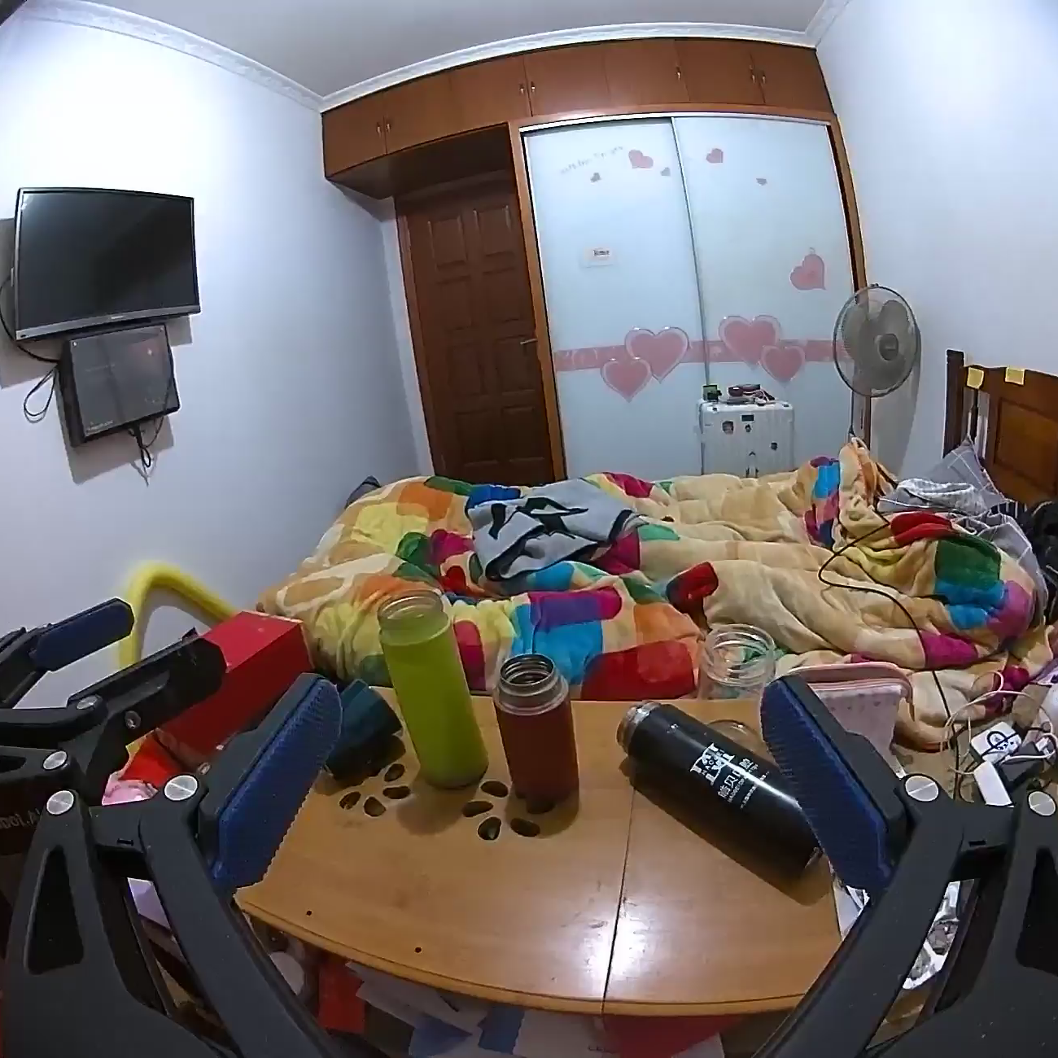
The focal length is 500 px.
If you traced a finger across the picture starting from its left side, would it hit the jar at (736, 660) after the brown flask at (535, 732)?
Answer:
yes
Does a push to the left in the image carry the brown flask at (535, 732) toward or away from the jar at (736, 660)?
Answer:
away from
